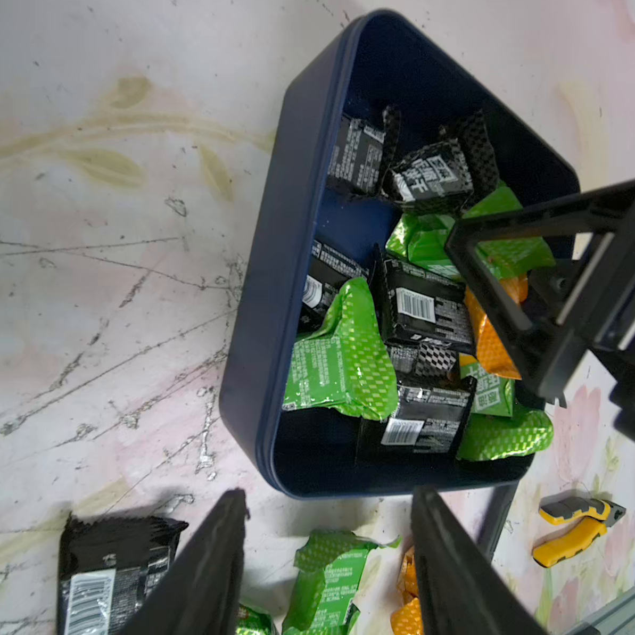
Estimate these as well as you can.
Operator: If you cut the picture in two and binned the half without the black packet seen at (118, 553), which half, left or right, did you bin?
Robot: Right
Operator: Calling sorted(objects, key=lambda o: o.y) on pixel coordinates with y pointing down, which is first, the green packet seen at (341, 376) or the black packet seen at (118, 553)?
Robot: The green packet
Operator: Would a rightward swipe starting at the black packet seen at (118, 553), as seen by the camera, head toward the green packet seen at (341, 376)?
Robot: Yes
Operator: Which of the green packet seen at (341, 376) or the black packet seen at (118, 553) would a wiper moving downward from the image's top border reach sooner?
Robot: The green packet
